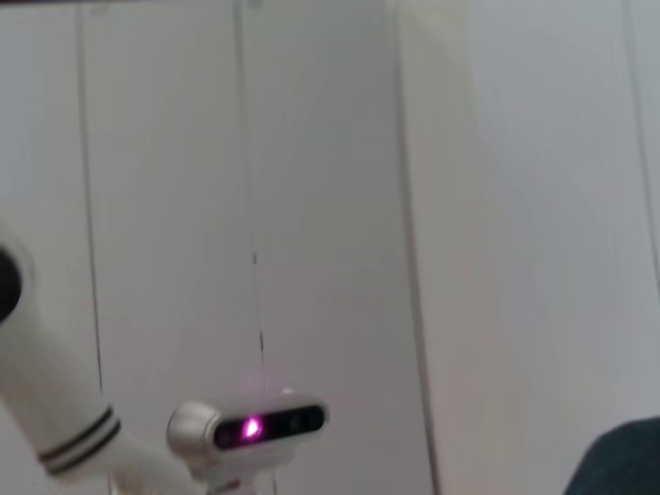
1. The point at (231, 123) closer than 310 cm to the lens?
yes
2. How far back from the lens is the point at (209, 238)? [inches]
approx. 56.4 in
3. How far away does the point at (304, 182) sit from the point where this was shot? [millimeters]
approx. 1464 mm
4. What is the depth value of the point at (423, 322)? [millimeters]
approx. 1419 mm
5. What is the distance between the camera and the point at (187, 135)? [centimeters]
approx. 146.6 cm
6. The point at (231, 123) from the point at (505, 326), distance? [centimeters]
approx. 81.7 cm
